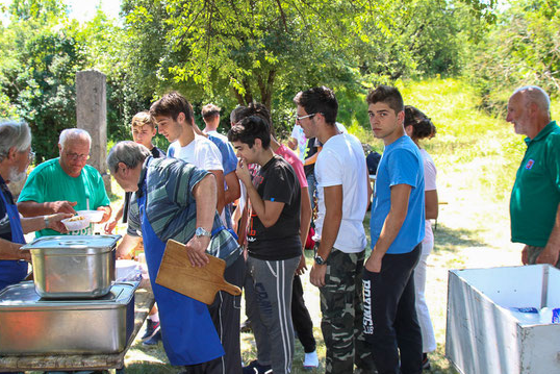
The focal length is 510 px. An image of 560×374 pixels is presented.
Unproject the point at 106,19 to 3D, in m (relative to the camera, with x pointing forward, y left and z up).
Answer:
(15.34, 5.22, 5.04)

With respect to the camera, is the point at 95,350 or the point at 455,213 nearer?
the point at 95,350

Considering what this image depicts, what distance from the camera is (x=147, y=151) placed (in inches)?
105

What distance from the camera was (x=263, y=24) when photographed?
869cm

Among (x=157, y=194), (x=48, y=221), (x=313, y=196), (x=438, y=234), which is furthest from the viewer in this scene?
(x=438, y=234)

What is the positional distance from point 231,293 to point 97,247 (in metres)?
0.71

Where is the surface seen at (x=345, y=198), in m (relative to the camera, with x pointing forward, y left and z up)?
(3.03, -0.39, -0.07)

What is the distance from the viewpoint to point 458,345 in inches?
98.2

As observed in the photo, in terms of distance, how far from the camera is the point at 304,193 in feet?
11.4

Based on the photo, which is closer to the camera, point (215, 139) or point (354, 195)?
point (354, 195)

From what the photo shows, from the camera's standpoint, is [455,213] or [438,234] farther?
[455,213]

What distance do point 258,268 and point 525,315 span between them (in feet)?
4.93

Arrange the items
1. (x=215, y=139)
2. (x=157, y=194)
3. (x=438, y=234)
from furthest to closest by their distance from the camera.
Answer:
(x=438, y=234)
(x=215, y=139)
(x=157, y=194)

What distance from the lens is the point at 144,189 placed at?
259cm

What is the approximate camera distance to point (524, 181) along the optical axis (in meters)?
3.18

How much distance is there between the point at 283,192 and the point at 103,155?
22.7ft

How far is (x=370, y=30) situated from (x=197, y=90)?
4063 mm

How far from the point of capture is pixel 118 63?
14.2m

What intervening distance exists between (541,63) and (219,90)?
8.04 metres

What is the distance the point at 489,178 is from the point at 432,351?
896 cm

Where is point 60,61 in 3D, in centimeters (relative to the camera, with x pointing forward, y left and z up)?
(1784, 771, 439)

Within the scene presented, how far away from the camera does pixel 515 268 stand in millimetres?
2565

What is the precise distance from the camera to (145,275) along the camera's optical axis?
312 centimetres
